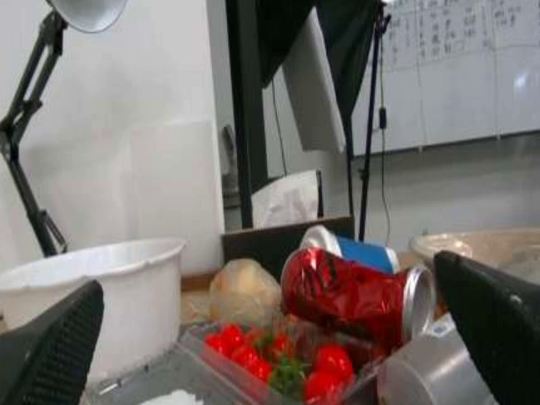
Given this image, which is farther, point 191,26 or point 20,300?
point 191,26

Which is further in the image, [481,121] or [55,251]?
[481,121]

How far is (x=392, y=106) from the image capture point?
268.0 cm

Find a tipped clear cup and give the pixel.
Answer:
(436,403)

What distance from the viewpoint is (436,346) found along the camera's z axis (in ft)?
0.825

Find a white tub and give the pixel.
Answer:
(107, 300)

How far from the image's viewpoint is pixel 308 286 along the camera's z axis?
0.390m

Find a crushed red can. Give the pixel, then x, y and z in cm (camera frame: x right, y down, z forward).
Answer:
(357, 296), at (7.5, 6.0, 35.1)

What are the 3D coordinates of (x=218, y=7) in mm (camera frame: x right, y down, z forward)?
(-336, -943, 2700)

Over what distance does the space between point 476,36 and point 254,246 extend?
2.537 meters

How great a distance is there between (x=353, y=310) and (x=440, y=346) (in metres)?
0.100

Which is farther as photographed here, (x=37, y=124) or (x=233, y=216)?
(x=233, y=216)

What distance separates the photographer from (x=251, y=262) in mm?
526

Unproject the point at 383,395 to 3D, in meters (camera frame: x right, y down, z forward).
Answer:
(0.076, 0.097, 0.271)

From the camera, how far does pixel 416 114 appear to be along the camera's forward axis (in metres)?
2.697

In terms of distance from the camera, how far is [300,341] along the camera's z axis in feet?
1.298

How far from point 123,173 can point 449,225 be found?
284.4 cm

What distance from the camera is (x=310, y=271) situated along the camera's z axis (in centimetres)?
40.5

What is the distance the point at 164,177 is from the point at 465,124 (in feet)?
8.105

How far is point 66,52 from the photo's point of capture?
2.480ft
